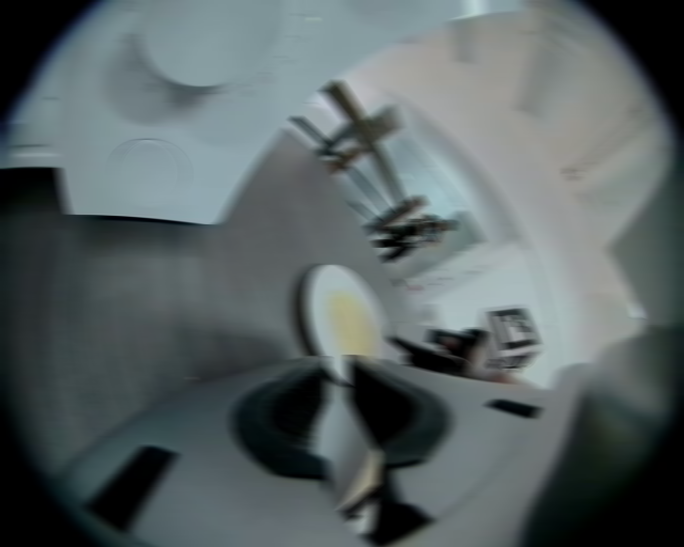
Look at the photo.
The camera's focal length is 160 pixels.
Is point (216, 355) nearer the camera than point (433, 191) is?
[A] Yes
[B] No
[A] Yes
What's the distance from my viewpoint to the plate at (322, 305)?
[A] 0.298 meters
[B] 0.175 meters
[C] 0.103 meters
[B] 0.175 meters
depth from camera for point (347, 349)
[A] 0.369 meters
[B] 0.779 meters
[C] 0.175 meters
[C] 0.175 meters
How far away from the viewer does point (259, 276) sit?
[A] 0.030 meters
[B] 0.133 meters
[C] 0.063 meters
[B] 0.133 meters
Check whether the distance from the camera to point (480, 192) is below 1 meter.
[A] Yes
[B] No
[B] No
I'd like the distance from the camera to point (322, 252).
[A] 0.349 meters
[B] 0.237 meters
[B] 0.237 meters
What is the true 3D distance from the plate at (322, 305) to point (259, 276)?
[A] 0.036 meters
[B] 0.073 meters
[B] 0.073 meters
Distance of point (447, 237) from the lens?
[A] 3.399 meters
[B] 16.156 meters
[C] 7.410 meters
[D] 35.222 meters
[A] 3.399 meters
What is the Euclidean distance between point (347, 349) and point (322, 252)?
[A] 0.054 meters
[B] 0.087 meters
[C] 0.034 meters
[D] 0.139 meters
[D] 0.139 meters
